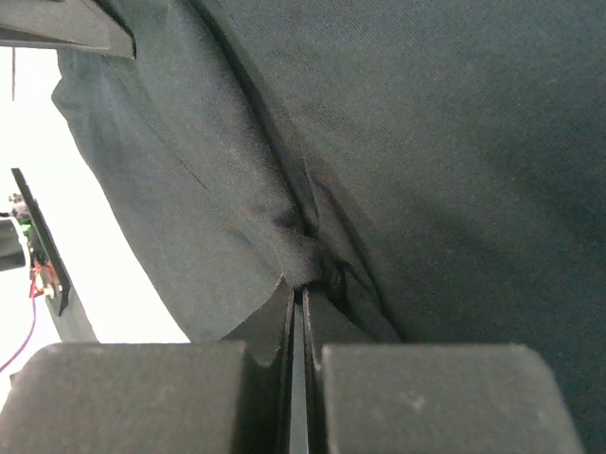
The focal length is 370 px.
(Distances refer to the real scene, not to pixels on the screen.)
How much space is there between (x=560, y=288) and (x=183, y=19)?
165 mm

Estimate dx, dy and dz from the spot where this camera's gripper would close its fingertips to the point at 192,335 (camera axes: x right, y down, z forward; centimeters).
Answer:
(-6.3, 4.2, 6.8)

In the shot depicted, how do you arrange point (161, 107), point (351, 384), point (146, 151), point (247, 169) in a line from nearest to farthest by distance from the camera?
point (351, 384), point (247, 169), point (161, 107), point (146, 151)

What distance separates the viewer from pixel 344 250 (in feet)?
0.424

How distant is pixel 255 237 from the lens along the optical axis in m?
0.153

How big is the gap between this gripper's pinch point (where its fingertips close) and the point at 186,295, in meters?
0.090

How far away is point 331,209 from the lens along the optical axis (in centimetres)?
13.1

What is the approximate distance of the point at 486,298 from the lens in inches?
4.10

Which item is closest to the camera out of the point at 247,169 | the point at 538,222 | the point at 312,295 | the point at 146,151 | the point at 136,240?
the point at 538,222

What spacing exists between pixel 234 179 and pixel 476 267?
0.094m

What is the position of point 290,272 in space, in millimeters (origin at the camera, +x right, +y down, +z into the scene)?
(-4, 14, 128)

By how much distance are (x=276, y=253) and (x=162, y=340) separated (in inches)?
6.55

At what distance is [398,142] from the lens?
10.9 centimetres

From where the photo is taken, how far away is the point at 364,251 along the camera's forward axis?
126 mm

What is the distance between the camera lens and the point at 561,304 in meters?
0.093

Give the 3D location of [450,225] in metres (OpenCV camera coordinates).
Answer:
(0.042, -0.002, 0.106)

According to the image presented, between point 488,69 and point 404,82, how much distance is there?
0.071ft

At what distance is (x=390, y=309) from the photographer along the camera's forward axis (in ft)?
0.409

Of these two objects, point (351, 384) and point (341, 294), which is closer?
point (351, 384)

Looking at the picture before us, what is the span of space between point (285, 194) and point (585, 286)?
94 millimetres

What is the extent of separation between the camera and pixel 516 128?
0.296 feet

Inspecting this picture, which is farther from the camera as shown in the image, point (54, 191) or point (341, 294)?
point (54, 191)

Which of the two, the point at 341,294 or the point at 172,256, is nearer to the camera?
the point at 341,294

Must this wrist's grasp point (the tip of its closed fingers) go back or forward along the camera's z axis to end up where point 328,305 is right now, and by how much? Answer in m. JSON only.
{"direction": "back", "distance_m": 0.044}

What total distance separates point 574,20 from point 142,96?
186 mm

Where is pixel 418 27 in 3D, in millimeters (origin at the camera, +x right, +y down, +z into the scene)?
(31, -55, 99)

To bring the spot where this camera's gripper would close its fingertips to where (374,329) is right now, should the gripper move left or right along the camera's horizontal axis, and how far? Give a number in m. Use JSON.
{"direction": "right", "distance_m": 0.025}
